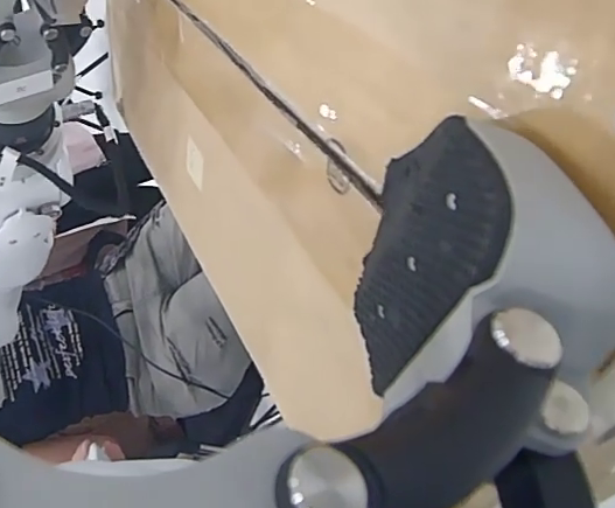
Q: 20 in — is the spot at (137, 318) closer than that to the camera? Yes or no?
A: No.
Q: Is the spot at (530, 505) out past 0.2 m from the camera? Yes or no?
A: No.
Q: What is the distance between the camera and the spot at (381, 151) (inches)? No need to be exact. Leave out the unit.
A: 5
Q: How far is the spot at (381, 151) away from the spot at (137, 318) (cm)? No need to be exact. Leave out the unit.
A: 99
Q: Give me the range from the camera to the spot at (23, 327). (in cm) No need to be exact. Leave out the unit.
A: 96
